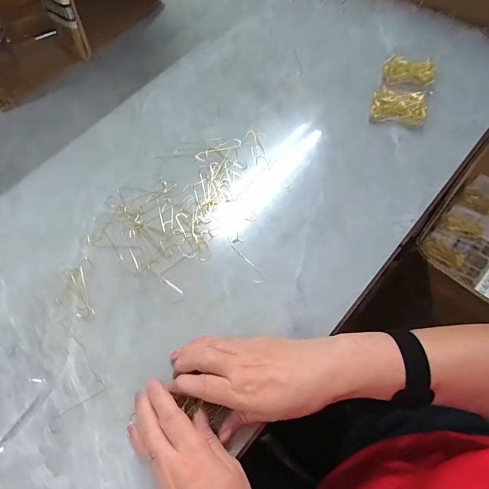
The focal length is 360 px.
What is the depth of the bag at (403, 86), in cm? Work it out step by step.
Edge pixels: (397, 54), (380, 122)
Real span ≈ 9.9 cm
Apparent span = √((397 - 380)² + (122 - 54)²) = 70 px
Distance from the camera = focal length × real span / apparent span = 360 × 9.9 / 70 = 50.9 cm
